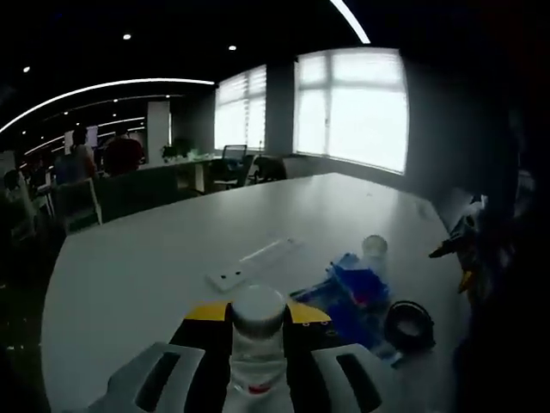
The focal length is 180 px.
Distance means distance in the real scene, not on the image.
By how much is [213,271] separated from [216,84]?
180.43 inches

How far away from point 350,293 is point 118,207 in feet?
3.38

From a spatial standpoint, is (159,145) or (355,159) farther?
(159,145)

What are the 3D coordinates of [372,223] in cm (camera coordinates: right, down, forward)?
(38.5, 2.1, 59.1)

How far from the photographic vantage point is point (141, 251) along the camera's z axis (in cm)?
44.7

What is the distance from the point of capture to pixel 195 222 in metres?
0.62

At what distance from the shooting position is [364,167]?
203.5 centimetres

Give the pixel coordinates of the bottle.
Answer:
(255,340)

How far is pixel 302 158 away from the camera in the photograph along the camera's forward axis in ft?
8.60

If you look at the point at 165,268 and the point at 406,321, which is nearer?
the point at 406,321

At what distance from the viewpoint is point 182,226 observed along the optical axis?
1.954 feet

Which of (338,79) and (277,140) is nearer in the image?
(338,79)

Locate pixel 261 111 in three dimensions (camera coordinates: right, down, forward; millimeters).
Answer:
(-98, -1880, 2871)

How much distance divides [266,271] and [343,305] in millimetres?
181

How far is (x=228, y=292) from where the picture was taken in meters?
0.34

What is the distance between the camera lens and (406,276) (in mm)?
330

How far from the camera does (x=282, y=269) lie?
39.9 centimetres

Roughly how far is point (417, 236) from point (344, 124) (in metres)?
2.14
